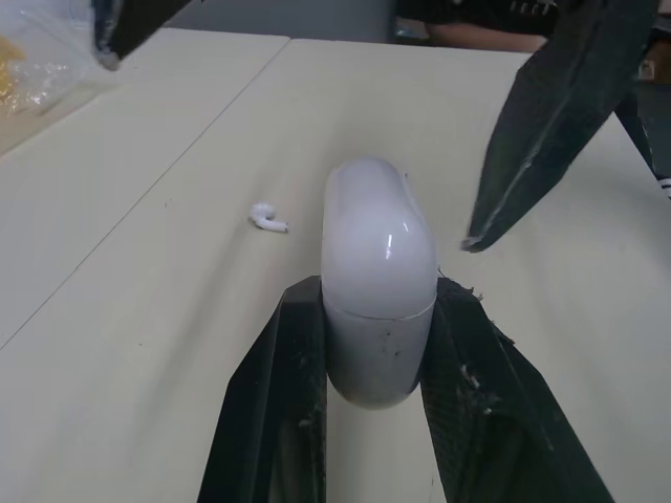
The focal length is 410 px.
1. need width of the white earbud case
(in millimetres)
About 20 mm
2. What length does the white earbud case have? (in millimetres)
About 51 mm
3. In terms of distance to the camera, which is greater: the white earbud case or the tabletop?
The tabletop
